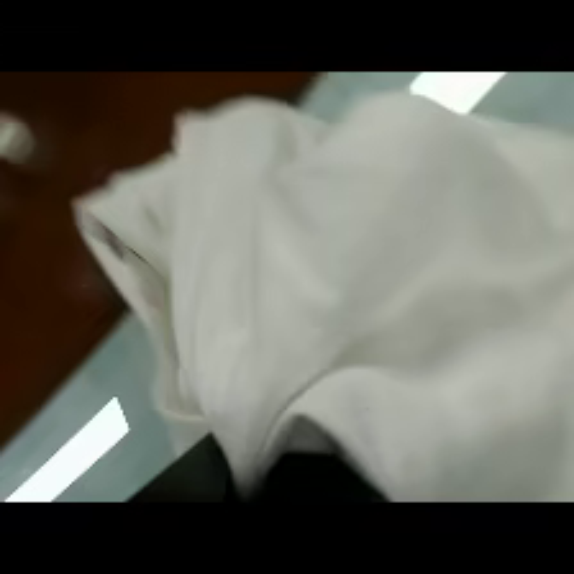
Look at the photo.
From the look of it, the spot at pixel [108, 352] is 377 millimeters from the camera.
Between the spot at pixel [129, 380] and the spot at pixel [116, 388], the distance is 12 millimeters.
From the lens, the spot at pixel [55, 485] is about 378 millimeters away.
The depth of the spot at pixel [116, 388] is 367 millimeters.
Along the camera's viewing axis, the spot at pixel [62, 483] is 374 millimeters out.
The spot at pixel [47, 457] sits 388 millimeters from the camera.
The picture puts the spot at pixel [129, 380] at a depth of 363 millimeters.
